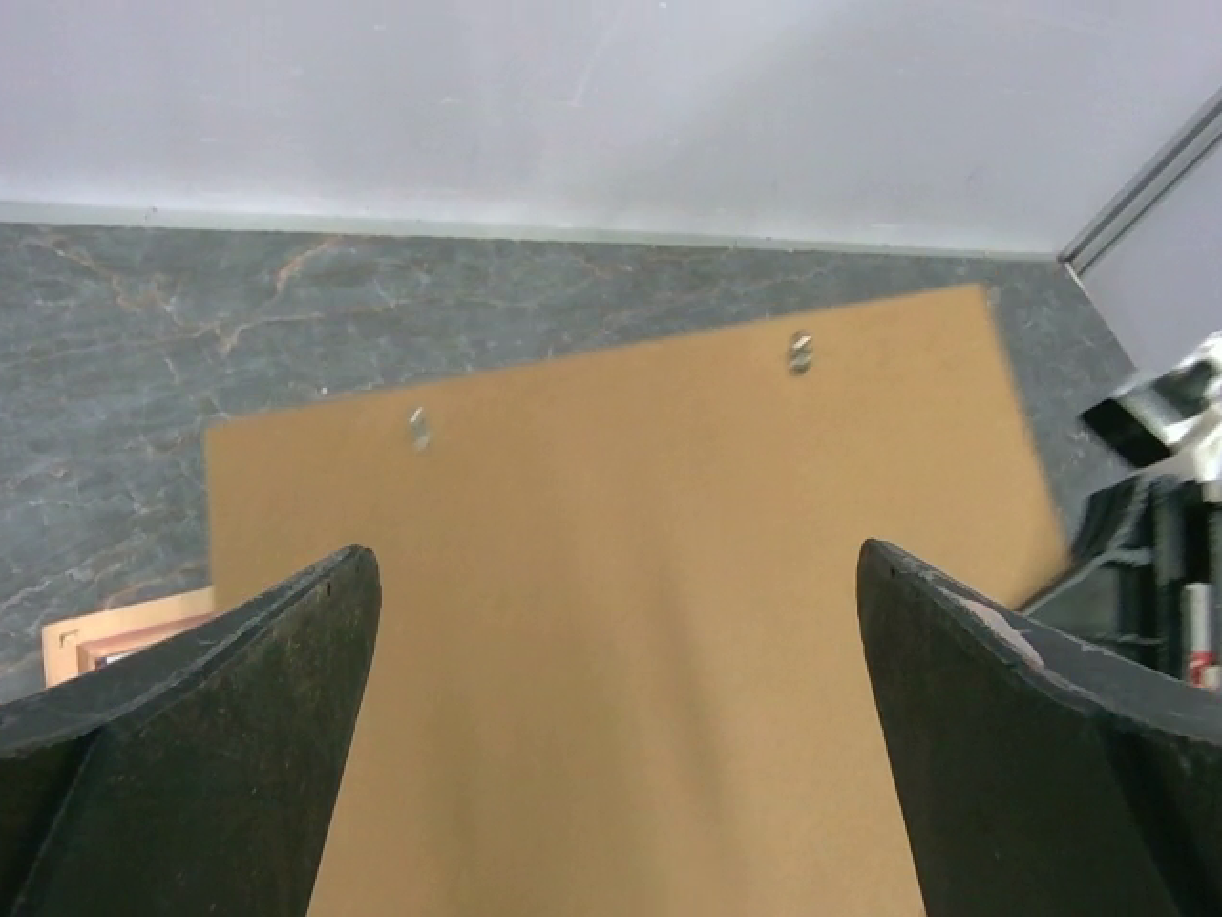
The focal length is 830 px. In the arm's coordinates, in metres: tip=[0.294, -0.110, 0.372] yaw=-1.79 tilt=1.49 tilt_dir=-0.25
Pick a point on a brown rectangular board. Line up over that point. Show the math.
Brown rectangular board: at (621, 755)
Where the gripper would land: (460, 834)
Offset right in the image ≈ 0.065 m
Offset up in the image ≈ 0.032 m
Image right, in the arm's axes = (cos(yaw), sin(yaw)) = (cos(-1.79), sin(-1.79)) = (-0.217, -0.976)
Image up, in the arm's axes = (-sin(yaw), cos(yaw)) = (0.976, -0.217)
Move = offset right × image right + offset up × image up = 0.065 × (-0.217, -0.976) + 0.032 × (0.976, -0.217) = (0.017, -0.070) m
Target = tip + move = (0.294, -0.110) + (0.017, -0.070) = (0.311, -0.180) m
Length of the move = √(0.017² + (-0.070)²) = 0.072 m
Lined up already (within 0.02 m)? 0.072 ≥ 0.02, so no
